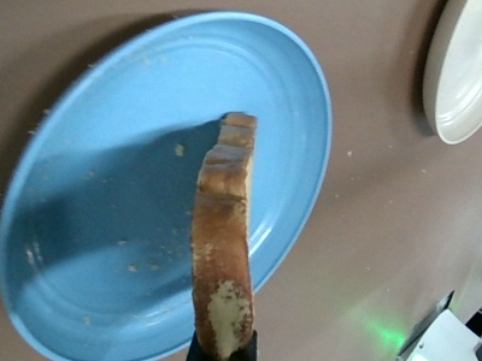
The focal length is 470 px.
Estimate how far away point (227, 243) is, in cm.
14.3
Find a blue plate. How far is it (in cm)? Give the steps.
Location: (95, 225)
Endpoints: (19, 332), (305, 47)
Span in the image = √((305 - 19)² + (332 - 47)²) = 404 px
Physical span ≈ 20.0 cm
Depth = focal length · physical span / span in the image = 470 · 20.0 / 404 = 23.3 cm
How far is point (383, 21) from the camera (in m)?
0.339
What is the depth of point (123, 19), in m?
0.200
